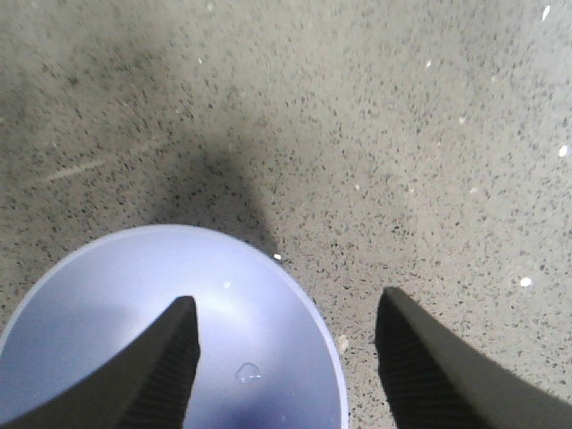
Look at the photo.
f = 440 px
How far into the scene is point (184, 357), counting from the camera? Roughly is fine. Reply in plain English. The distance from the camera to point (184, 357) is 4 in.
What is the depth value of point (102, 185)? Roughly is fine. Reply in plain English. From where the picture was taken, point (102, 185) is about 11 in away.
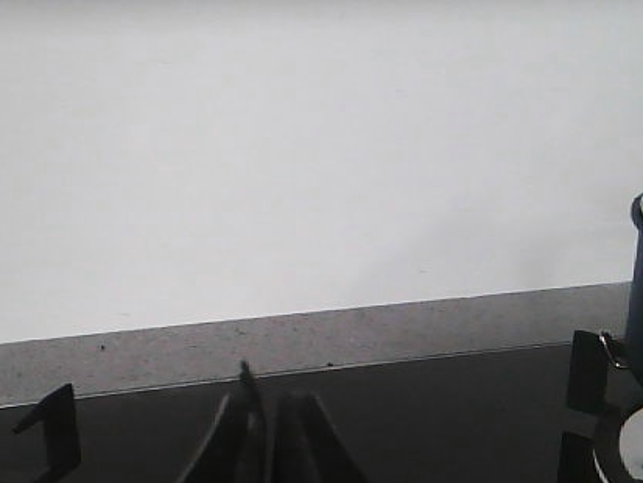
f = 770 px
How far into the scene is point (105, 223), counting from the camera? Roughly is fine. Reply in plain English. The distance from the camera to point (105, 223) is 21 in.
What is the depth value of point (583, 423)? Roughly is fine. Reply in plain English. From where the picture was taken, point (583, 423) is about 19 in away.
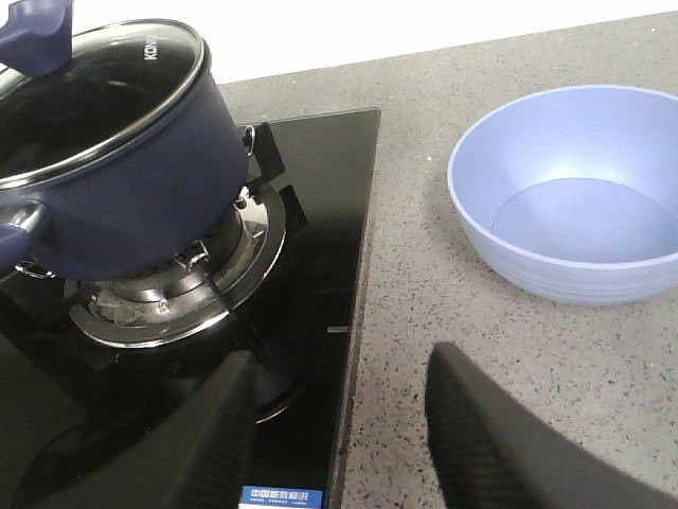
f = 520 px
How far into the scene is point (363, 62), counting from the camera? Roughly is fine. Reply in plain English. The distance from the camera to point (363, 62) is 23 in.
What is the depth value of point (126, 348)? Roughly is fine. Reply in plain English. From where the picture was taken, point (126, 348) is about 14 in away.
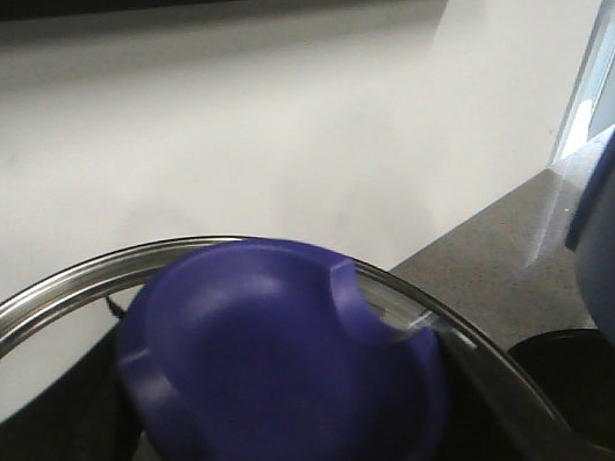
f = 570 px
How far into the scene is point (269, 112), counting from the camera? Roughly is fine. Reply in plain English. The distance from the camera to point (269, 112) is 14 in.
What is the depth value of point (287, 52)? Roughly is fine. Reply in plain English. From where the picture was taken, point (287, 52) is about 14 in away.
